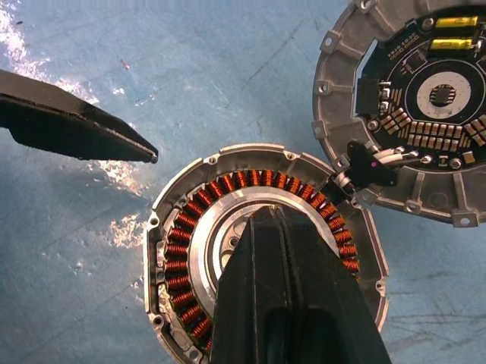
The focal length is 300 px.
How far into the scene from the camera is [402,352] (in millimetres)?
138

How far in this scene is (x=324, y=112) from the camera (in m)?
0.127

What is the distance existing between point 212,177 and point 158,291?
52mm

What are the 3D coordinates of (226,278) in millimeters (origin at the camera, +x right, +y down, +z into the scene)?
(-3, 22, 68)

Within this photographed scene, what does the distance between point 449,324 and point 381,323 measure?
0.218ft

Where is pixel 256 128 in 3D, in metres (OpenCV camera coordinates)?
(0.009, -0.032, 0.173)

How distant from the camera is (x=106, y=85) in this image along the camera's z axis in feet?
0.552

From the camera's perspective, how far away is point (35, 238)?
0.131 metres

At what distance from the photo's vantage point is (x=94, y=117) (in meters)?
0.106

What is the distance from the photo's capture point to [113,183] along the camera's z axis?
0.147 meters

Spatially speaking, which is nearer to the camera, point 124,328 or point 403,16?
point 403,16

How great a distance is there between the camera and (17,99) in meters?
0.096

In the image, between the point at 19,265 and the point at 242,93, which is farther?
the point at 242,93

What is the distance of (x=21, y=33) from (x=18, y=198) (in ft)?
0.342

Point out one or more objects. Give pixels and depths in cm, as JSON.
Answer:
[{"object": "lid", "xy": [357, 45], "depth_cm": 11.2}, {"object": "housing", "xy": [183, 251], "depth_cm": 11.5}]

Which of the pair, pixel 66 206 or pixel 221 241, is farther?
pixel 66 206

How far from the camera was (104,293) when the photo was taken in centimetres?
12.7

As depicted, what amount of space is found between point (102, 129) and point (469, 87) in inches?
5.02
